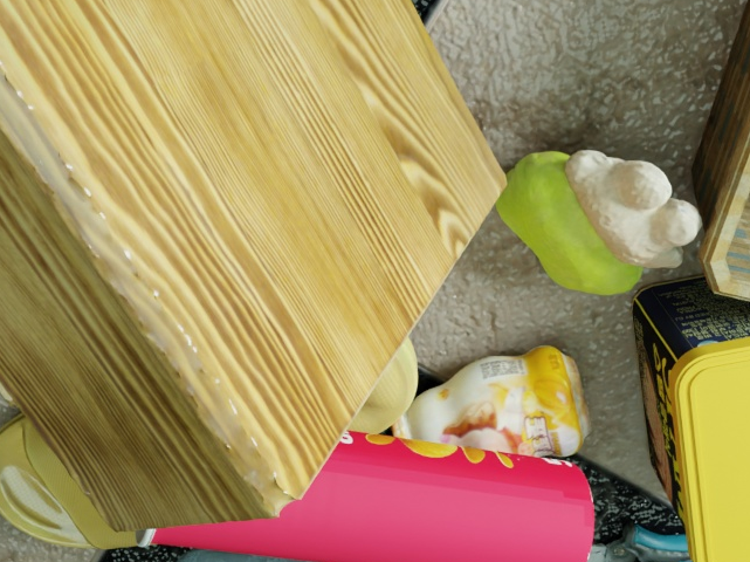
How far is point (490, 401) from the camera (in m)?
0.575
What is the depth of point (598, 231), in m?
0.527
